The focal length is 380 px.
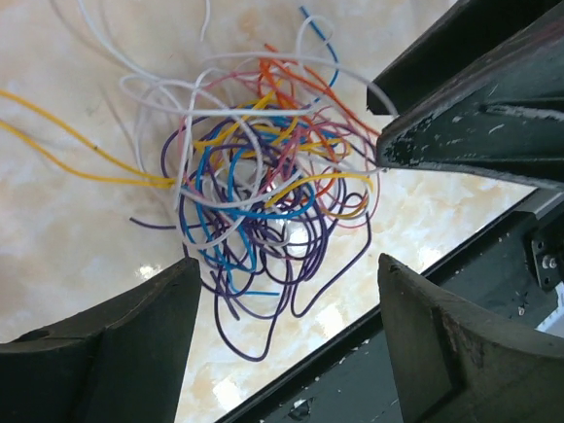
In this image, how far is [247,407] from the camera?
0.820 feet

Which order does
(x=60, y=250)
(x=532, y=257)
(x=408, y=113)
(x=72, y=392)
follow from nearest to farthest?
(x=72, y=392)
(x=408, y=113)
(x=60, y=250)
(x=532, y=257)

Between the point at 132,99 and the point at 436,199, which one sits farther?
the point at 436,199

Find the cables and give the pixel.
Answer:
(260,178)

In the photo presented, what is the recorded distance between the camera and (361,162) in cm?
25.6

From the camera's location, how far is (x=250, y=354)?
9.59 inches

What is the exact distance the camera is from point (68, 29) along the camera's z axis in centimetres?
17.5

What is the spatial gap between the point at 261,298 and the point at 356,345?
0.091 meters

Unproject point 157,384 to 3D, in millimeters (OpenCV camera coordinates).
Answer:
(-34, 47, 103)

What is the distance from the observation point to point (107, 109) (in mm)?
187

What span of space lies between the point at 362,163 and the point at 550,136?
0.148 meters

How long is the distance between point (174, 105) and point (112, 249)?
8.2 cm

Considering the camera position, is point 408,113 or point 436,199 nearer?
point 408,113

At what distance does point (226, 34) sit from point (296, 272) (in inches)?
5.79

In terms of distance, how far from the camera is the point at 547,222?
1.126 feet

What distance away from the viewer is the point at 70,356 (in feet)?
0.207

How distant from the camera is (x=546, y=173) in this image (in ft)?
0.378

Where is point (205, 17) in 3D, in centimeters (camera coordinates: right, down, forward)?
(-4.0, -10.2, 20.0)
